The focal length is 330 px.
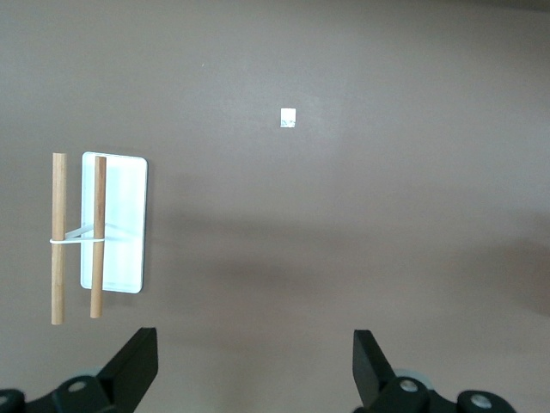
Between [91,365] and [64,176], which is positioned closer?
[64,176]

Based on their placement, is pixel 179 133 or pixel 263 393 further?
pixel 263 393

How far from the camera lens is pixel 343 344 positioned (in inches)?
24.54

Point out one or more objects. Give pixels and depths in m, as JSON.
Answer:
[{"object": "flat white tray", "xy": [125, 184], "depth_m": 0.562}]

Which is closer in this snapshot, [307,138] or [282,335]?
[307,138]

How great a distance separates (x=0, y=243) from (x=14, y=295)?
0.317 feet

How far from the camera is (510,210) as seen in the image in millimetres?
590

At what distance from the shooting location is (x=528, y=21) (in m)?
0.540

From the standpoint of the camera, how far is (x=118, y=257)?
581mm

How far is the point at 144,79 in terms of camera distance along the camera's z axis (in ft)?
1.784

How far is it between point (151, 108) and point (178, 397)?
53.6cm

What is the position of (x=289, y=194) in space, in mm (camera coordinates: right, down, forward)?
(20, -27, 578)

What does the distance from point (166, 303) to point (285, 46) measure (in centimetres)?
49.0

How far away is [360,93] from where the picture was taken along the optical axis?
55.4 centimetres

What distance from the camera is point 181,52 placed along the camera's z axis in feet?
1.766

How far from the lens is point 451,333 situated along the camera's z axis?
624 millimetres

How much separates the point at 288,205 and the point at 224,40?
0.289 meters

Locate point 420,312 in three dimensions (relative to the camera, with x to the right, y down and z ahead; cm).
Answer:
(26.6, 19.1, 61.7)
